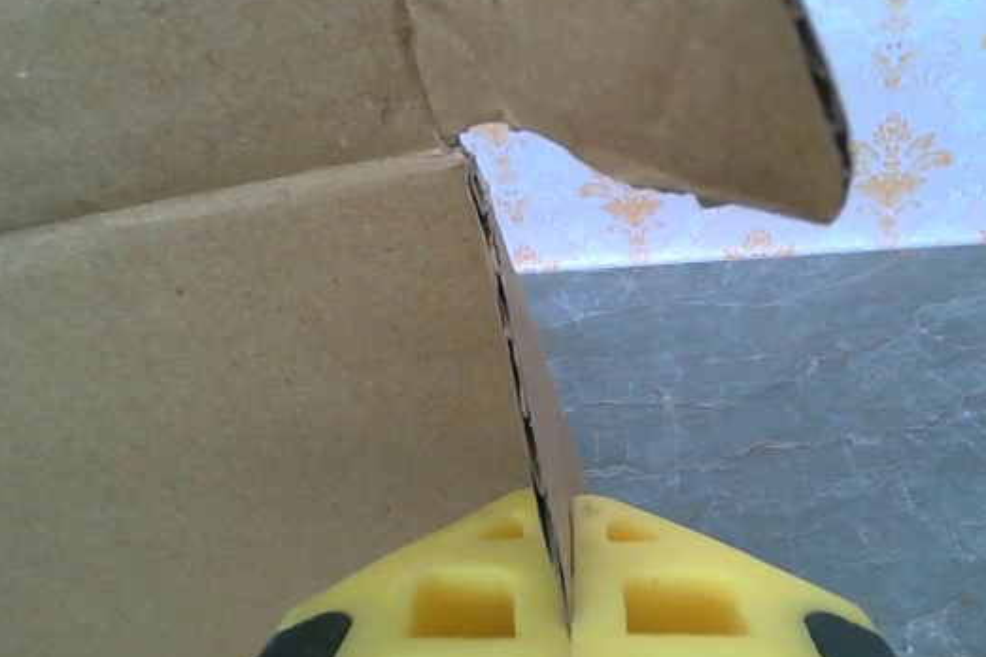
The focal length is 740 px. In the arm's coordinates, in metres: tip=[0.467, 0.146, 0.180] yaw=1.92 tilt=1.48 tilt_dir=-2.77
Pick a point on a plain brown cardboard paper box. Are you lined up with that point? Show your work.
Plain brown cardboard paper box: at (252, 346)
Spot straight below the gripper: below the picture
Error right in the picture ≈ -0.036 m
Error up in the picture ≈ 0.012 m
Picture right, in the arm's axes = (cos(yaw), sin(yaw)) = (cos(1.92), sin(1.92)) = (-0.342, 0.940)
Picture up, in the arm's axes = (-sin(yaw), cos(yaw)) = (-0.940, -0.342)
Move = error right * picture right + error up * picture up = -0.036 * (-0.342, 0.940) + 0.012 * (-0.940, -0.342) = (0.001, -0.038) m
New position = tip + move = (0.467, 0.146) + (0.001, -0.038) = (0.468, 0.108) m
Distance to move = sqrt(0.001^2 + (-0.038)^2) = 0.038 m
Lined up (within 0.02 m)? 0.038 >= 0.02, so no
